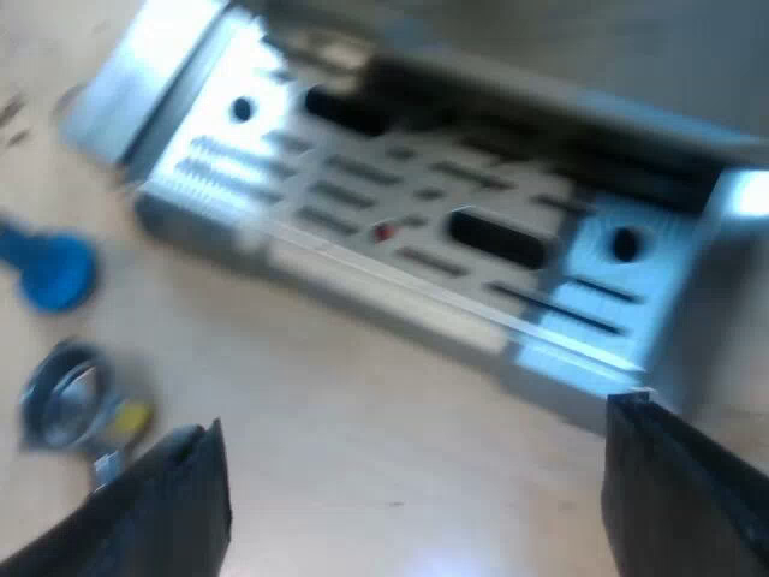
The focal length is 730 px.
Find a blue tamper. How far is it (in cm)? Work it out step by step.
Pixel: (48, 267)
Edges: (34, 306), (53, 230)
Apparent size = √((53 - 34)² + (306 - 230)²) = 78 px
Actual size ≈ 4.7 cm
Depth = focal length × actual size / apparent size = 730 × 4.7 / 78 = 44.0 cm
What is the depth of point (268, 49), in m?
0.422
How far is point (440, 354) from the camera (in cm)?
39.7
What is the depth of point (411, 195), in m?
0.372
